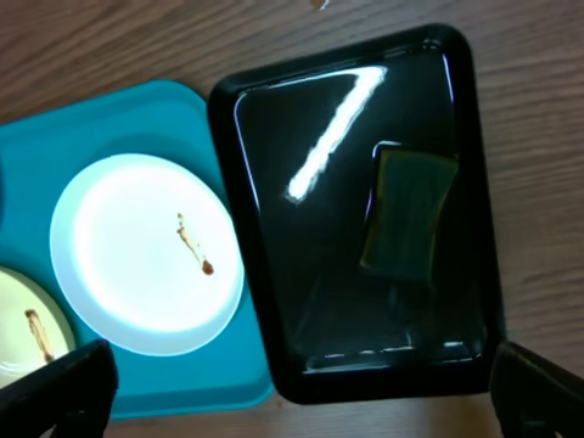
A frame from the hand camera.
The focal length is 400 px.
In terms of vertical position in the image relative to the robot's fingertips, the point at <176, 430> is further down.
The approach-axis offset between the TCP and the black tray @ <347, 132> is 241 mm.
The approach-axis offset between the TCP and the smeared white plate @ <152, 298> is 238 mm.
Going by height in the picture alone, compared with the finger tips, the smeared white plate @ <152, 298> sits higher.
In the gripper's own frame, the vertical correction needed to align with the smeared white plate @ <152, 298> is 156 mm down.
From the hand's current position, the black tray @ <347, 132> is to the right.
